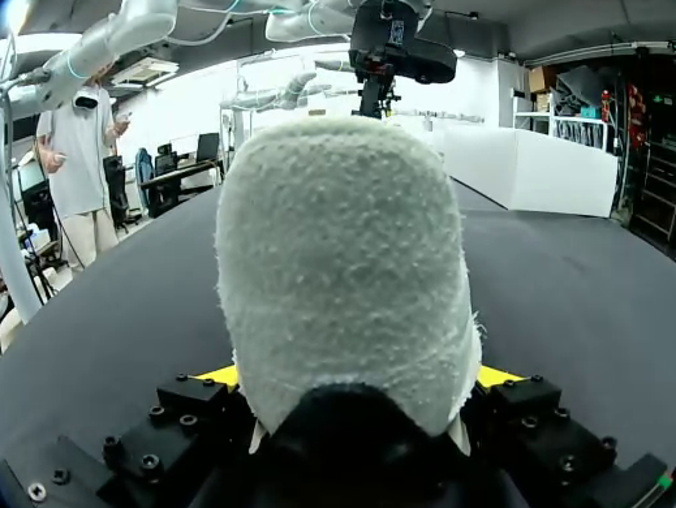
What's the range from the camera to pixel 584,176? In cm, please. Roughly 34.4 cm.
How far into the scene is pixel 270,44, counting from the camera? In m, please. 3.609 m or so.
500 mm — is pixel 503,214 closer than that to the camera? yes
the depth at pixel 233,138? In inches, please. Roughly 74.9 in from the viewpoint.
